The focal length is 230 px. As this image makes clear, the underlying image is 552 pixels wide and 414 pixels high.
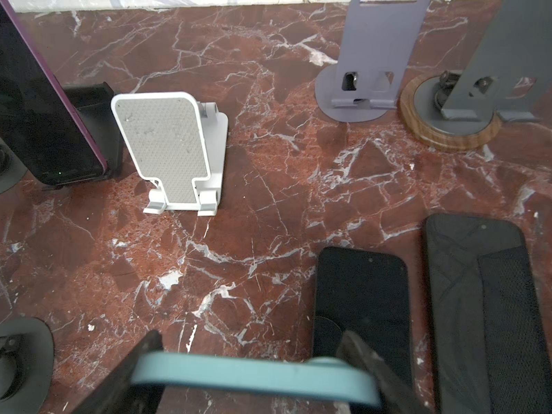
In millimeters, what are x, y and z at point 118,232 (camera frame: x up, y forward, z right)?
(-24, 218, -160)

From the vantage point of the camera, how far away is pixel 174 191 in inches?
8.06

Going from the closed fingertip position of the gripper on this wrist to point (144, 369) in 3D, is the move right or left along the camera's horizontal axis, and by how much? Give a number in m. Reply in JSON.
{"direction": "left", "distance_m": 0.023}

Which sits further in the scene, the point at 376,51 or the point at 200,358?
the point at 376,51

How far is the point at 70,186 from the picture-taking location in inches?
9.24

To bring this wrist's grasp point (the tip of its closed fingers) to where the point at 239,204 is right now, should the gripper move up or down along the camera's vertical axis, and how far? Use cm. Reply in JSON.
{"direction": "up", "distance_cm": 5.3}

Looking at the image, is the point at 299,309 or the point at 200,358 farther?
the point at 299,309

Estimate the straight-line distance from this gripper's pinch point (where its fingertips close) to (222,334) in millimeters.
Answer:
111

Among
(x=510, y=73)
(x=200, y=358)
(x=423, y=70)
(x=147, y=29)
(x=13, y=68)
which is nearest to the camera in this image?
(x=200, y=358)

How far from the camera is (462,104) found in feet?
0.710

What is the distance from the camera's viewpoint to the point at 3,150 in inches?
9.82

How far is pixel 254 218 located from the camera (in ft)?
0.738

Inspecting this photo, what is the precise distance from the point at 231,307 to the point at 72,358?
141 mm

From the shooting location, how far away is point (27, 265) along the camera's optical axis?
20.4 centimetres

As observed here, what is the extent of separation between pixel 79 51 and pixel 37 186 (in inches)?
8.20

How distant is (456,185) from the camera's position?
24.1 centimetres

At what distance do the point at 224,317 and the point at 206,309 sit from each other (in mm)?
17

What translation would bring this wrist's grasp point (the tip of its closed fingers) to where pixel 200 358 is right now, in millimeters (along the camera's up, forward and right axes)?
(12, -31, -8)

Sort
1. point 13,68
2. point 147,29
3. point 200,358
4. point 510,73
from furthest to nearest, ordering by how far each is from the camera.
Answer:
point 147,29
point 510,73
point 13,68
point 200,358

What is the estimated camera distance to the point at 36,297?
19.4 centimetres

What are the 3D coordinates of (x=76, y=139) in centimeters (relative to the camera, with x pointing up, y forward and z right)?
(5.7, 19.2, -18.1)

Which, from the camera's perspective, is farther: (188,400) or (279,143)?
(279,143)

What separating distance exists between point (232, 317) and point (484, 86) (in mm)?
270

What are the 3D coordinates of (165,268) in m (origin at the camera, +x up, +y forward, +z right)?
(-0.054, 0.206, -0.103)

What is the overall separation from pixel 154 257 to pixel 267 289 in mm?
110

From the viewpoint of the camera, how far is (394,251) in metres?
0.218

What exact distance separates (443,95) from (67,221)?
40.8 cm
